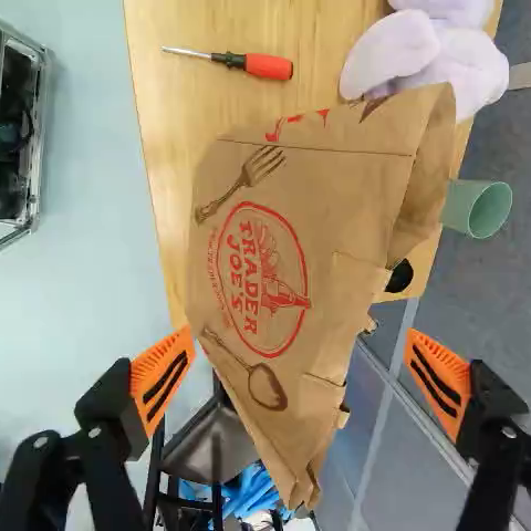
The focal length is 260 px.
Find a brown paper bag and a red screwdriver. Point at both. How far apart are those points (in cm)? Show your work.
Brown paper bag: at (311, 201), depth ≈ 22.7 cm
Red screwdriver: at (271, 66), depth ≈ 35.7 cm
Difference in the image plane ≈ 22.9 cm
Depth difference = 35.7 - 22.7 = 13.0 cm
Total distance = √(difference in the image plane² + depth difference²) = √(22.9² + 13.0²) = 26.3 cm
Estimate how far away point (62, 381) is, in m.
1.20
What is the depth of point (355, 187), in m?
0.20
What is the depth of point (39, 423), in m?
1.24
